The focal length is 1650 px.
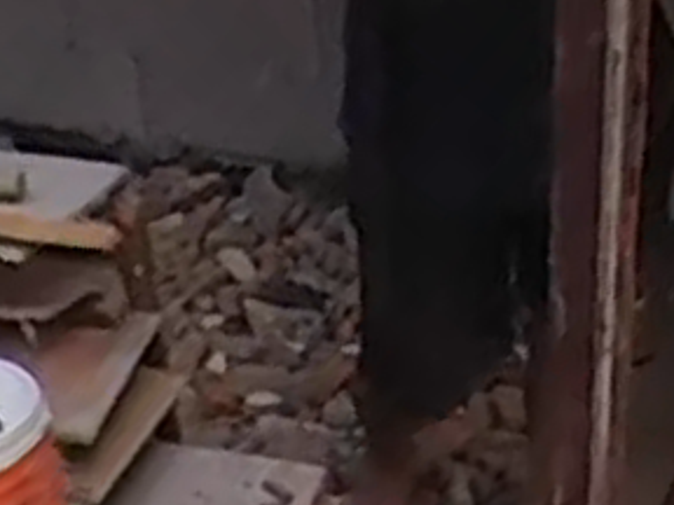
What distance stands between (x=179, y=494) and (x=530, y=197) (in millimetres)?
558

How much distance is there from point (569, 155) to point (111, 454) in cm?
89.7

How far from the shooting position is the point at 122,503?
1.964 m

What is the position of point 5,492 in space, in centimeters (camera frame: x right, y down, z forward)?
(-31.5, 22.9, 158.0)

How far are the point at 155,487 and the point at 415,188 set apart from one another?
48.3 centimetres

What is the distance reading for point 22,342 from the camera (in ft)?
6.156

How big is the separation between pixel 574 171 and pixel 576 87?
0.060m

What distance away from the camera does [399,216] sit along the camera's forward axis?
6.673 ft

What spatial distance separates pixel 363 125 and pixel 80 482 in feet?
1.726

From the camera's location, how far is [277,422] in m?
2.893

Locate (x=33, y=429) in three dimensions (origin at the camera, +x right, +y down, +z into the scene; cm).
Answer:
(-29.7, 17.3, 162.6)

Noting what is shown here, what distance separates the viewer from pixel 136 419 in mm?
1976

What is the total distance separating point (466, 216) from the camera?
1.984m

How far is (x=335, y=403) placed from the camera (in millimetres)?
2866

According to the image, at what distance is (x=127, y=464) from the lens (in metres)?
1.960

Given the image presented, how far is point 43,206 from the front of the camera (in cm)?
179.2

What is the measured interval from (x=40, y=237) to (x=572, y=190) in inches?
26.84

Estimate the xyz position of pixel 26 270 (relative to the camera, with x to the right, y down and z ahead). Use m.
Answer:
(-0.324, 0.019, 1.739)
